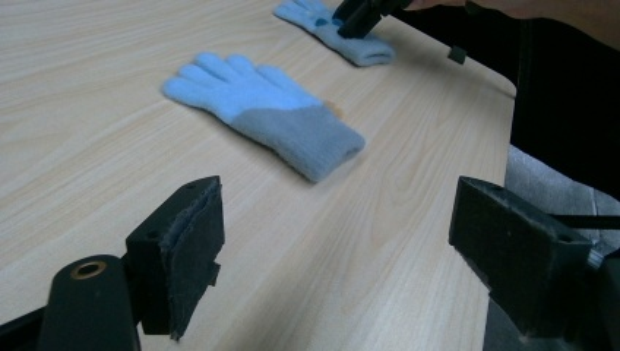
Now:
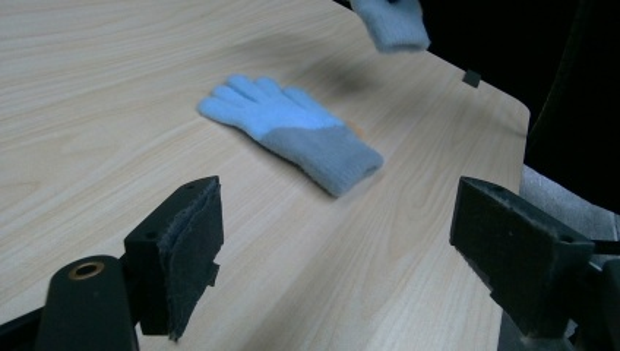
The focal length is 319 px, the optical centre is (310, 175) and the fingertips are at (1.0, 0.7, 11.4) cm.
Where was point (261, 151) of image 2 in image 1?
[232, 135]
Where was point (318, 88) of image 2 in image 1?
[295, 66]
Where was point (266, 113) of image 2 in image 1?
[238, 93]
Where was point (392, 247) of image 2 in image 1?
[375, 234]
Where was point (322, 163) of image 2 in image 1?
[298, 146]
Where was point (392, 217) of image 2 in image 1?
[375, 201]
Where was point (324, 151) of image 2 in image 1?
[301, 133]
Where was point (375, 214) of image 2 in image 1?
[356, 199]
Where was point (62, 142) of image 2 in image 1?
[2, 130]
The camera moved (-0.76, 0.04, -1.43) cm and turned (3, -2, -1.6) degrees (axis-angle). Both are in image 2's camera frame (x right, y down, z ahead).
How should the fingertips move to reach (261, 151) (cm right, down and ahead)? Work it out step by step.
In image 1: (232, 135)
Lens distortion: small
Corrected for the turn = (232, 135) rotated by (-3, 2, 1.6) degrees = (245, 150)
Shift in x = 245 - 261 = -16 px
Pixels from centre = 245 - 310 = -65 px
Depth = (focal length × move right - pixels from centre × move ahead) / shift = (319 × (-0.76) - (-65) × (-1.43)) / (-16) = (-242.44 - 92.95) / (-16) = -335.39 / (-16) = 21.0 cm
Right of the camera = (x - centre x) × depth / focal length = (261 - 310) × 21.0 / 319 = -3.2 cm
Down from the camera = (y - centre y) × depth / focal length = (151 - 175) × 21.0 / 319 = -1.6 cm
Offset = (right, down, depth) - fingertips = (-3.2, -1.6, 21.0) - (1.0, 0.7, 11.4) = (-4.2, -2.3, 9.6) cm
Between the fingers? no
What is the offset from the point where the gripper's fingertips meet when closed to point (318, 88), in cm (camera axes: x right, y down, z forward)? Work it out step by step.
In image 1: (295, 66)
Lens distortion: small
Corrected for the turn = (295, 66) rotated by (-3, 2, 1.6) degrees = (309, 84)
Shift in x = 309 - 318 = -9 px, too small to triangulate
Estimated depth ≈ 29.3 cm
Right of the camera = (x - centre x) × depth / focal length = (318 - 310) × 29.3 / 319 = 0.7 cm
Down from the camera = (y - centre y) × depth / focal length = (88 - 175) × 29.3 / 319 = -8.0 cm
Offset = (right, down, depth) - fingertips = (0.7, -8.0, 29.3) - (1.0, 0.7, 11.4) = (-0.3, -8.7, 17.9) cm
Between the fingers? no
